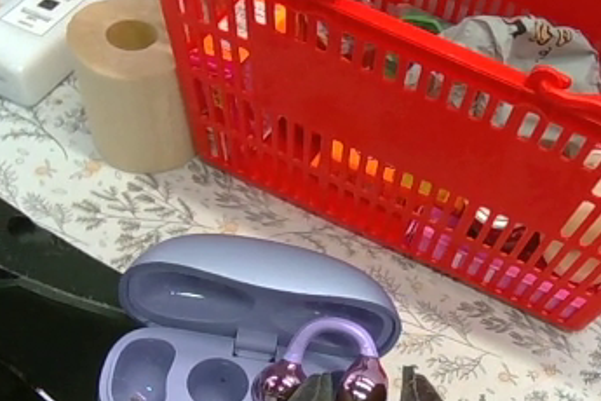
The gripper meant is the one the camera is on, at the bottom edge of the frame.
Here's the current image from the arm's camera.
Query: left or right to line up w/ the lavender charging case at (222, 302)?
Result: left
Query: From the camera, how far is the lavender charging case at (222, 302)? Answer in mm.
Result: about 153 millimeters
